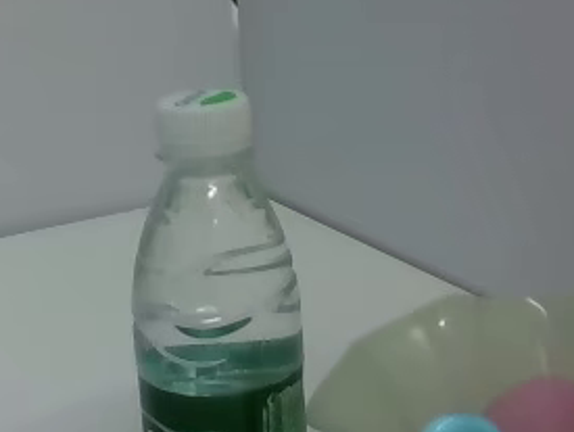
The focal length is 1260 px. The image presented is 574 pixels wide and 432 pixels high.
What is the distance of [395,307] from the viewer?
71.1 centimetres

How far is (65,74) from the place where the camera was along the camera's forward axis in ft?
2.854

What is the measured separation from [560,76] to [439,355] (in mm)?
171

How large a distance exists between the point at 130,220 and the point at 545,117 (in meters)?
0.346

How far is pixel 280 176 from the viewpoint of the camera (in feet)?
2.982

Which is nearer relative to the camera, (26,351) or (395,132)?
(26,351)

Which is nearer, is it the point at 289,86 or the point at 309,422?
the point at 309,422

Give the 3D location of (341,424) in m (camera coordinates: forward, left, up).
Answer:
(0.467, -0.020, -0.077)

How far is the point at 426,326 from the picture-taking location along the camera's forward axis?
545 millimetres

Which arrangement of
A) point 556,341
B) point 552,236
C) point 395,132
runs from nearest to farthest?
1. point 556,341
2. point 552,236
3. point 395,132

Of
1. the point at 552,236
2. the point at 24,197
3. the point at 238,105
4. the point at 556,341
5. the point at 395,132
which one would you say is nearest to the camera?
the point at 238,105

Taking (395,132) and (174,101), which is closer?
(174,101)

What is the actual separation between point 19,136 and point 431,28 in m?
0.308

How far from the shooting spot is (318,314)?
709mm

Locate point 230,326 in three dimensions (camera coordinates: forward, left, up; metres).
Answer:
(0.421, 0.019, -0.037)

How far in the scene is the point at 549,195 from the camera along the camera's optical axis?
65.5cm

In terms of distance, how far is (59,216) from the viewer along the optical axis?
0.895m

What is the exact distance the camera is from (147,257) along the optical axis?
0.430 meters

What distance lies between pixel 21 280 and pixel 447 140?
275 millimetres

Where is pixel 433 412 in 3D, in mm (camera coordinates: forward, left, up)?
(525, -59, -80)

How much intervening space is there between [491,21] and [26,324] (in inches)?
11.96

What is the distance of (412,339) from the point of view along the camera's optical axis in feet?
1.763

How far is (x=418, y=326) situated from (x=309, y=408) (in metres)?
0.088
